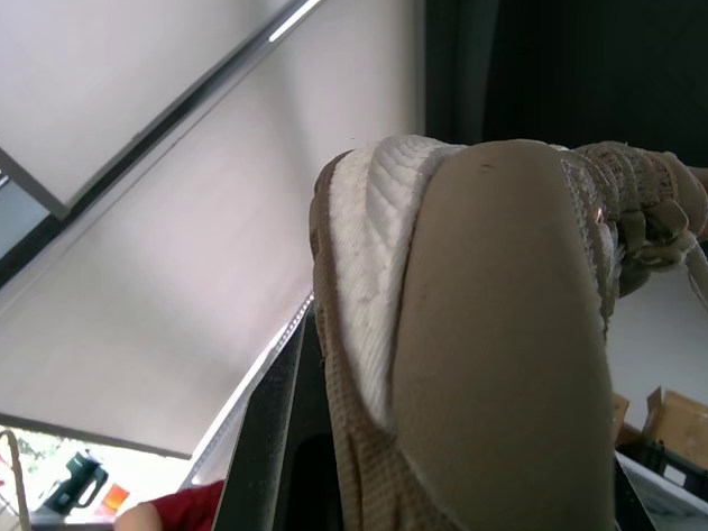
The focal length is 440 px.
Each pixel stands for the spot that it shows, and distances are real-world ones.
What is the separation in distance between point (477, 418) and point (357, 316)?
2.2 centimetres

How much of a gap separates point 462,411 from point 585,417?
0.016m

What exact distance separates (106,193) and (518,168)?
1.184m

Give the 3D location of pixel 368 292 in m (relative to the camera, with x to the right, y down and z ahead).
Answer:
(0.002, 0.004, 0.071)

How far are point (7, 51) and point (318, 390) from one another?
1061 mm

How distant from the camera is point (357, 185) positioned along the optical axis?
8.7cm

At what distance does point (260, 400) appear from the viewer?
2.72 inches

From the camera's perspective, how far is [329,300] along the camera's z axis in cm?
7.2

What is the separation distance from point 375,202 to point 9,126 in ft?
3.462

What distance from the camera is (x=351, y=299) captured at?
70mm

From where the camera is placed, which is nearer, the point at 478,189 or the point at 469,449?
the point at 469,449

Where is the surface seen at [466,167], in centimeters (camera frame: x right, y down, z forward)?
(2.2, -1.9, 8.8)

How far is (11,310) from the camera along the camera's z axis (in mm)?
981

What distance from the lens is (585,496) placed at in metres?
0.053

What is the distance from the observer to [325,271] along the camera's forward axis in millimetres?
76

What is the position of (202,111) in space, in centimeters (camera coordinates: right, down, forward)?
(-41.6, -42.5, 122.2)

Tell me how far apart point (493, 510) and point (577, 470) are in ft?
0.038

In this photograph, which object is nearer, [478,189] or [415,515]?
[415,515]

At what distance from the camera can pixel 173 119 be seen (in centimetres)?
116.9

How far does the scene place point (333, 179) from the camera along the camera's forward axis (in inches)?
3.65
